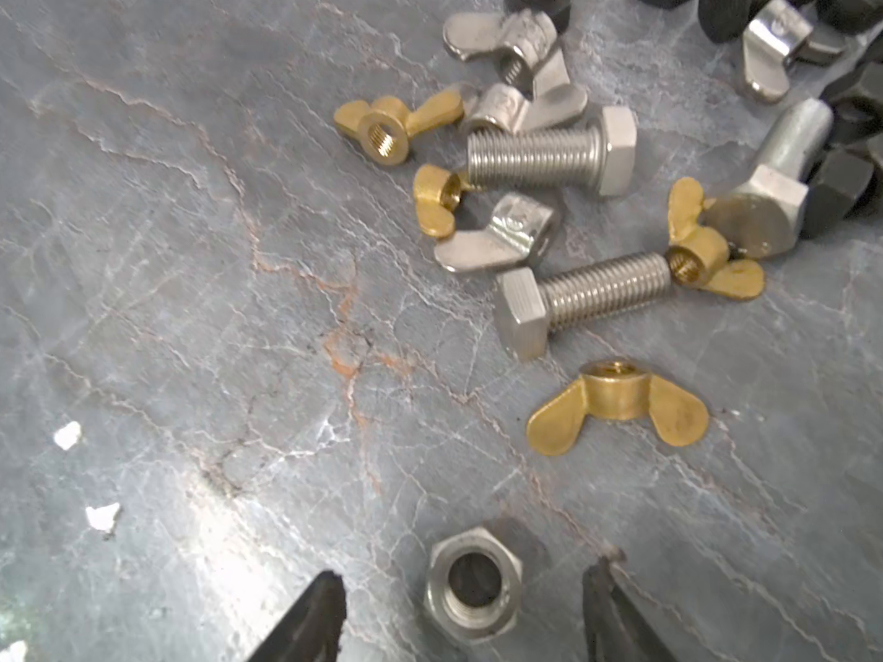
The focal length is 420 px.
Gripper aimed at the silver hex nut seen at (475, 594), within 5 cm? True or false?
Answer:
True.
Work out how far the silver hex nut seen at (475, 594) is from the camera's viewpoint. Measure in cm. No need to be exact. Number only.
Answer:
12
